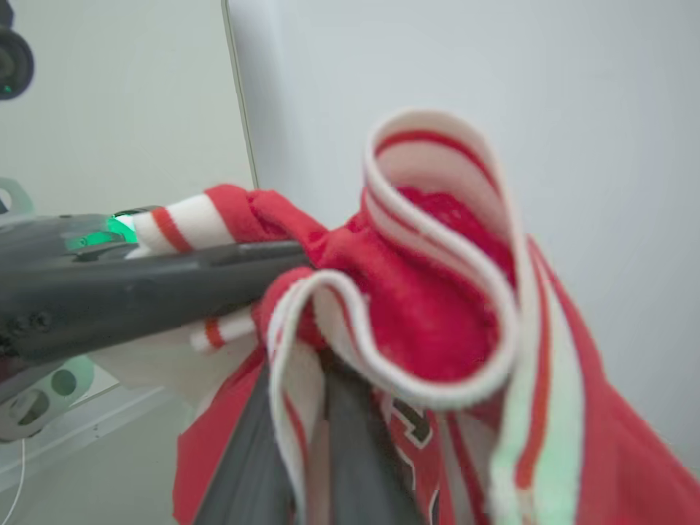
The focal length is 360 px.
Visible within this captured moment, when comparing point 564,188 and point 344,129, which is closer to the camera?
point 564,188

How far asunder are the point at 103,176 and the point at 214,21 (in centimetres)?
43.2

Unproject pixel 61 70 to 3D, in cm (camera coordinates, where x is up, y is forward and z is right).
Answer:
(30.8, 52.7, -45.8)

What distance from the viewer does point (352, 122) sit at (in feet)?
2.610

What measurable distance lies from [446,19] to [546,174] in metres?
0.281

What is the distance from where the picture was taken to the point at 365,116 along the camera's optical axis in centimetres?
75.5

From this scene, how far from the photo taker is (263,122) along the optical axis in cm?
81.5

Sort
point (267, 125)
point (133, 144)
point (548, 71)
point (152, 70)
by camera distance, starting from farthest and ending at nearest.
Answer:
point (267, 125)
point (152, 70)
point (133, 144)
point (548, 71)

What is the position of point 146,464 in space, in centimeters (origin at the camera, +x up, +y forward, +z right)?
(-37.1, 58.2, -37.4)

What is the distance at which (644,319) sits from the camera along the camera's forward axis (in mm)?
497

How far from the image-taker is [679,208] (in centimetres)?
43.6

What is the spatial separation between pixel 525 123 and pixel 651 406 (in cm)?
45.2

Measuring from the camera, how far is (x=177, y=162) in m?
0.690

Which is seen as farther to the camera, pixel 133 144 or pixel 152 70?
pixel 152 70

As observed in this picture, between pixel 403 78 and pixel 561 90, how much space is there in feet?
0.888

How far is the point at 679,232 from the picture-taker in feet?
1.449

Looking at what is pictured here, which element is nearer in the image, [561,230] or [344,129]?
[561,230]

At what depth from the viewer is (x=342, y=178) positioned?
802 mm

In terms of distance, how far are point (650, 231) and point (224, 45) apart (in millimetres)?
839

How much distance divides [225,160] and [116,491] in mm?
677

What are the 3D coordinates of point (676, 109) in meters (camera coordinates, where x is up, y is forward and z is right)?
(0.168, 0.411, 0.357)

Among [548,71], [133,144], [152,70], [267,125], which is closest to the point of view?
[548,71]

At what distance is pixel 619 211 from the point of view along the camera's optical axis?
0.483 m
